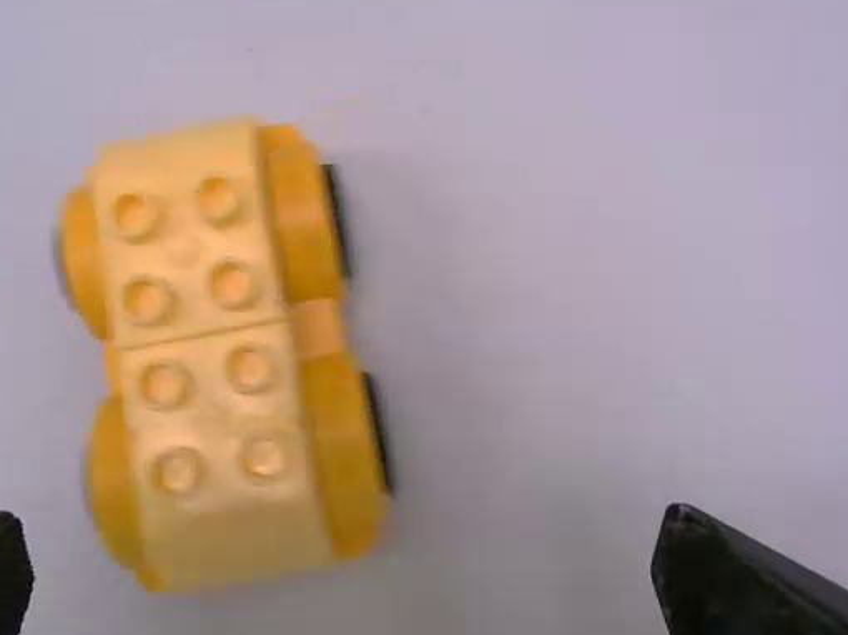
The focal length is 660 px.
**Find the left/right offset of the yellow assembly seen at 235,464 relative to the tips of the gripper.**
Roughly 18 mm to the left for the yellow assembly seen at 235,464.

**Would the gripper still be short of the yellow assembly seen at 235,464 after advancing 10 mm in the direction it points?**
Yes.

